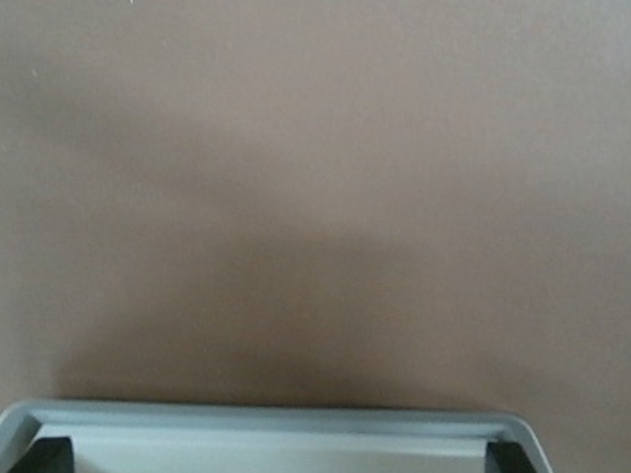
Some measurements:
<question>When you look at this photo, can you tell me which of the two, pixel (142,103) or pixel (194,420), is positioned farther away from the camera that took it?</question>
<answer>pixel (194,420)</answer>
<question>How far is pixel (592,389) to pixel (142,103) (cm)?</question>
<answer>28.0 cm</answer>
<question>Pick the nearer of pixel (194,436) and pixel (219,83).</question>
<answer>pixel (219,83)</answer>
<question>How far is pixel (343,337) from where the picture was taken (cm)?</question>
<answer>37.1 cm</answer>
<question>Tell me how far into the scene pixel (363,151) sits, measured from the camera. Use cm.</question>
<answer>33.1 cm</answer>
